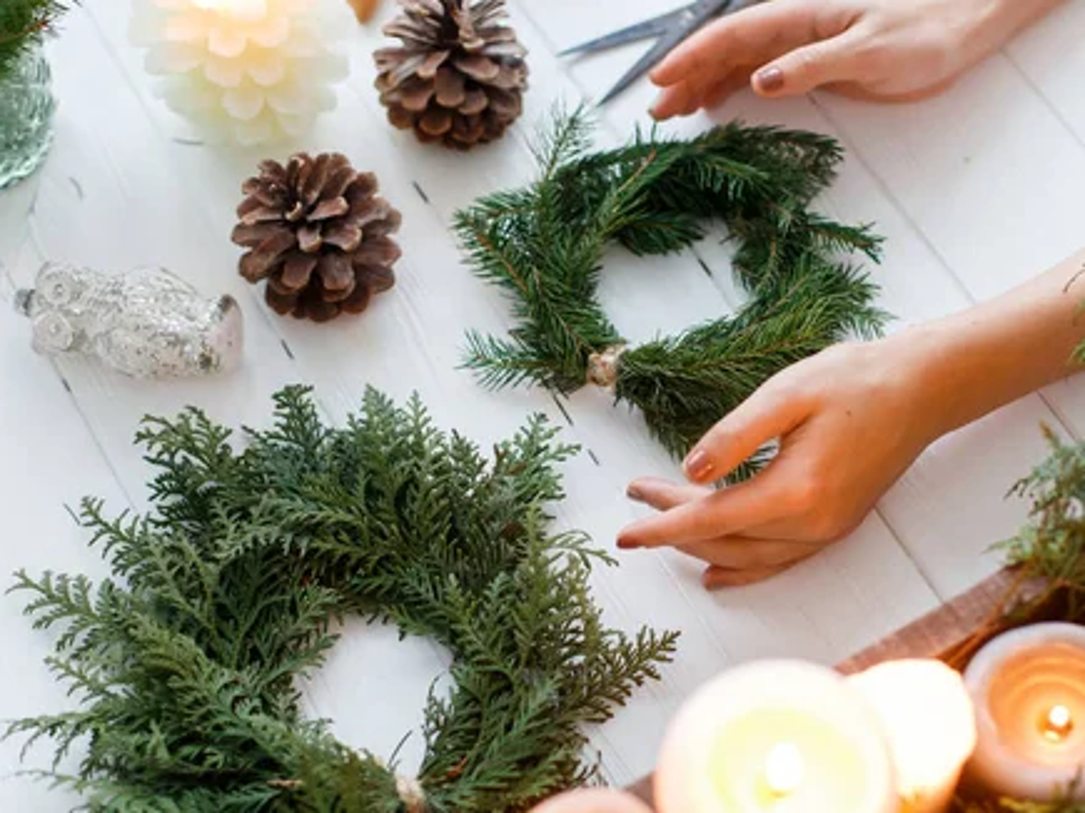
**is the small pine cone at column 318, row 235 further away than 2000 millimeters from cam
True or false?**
False

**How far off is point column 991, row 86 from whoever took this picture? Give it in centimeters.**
99.9 centimeters

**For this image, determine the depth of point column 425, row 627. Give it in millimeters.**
885 millimeters

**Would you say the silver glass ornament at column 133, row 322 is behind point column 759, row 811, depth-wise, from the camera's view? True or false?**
True

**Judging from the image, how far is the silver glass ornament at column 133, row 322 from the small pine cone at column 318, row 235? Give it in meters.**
0.080 meters

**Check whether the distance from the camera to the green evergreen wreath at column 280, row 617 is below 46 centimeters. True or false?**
False

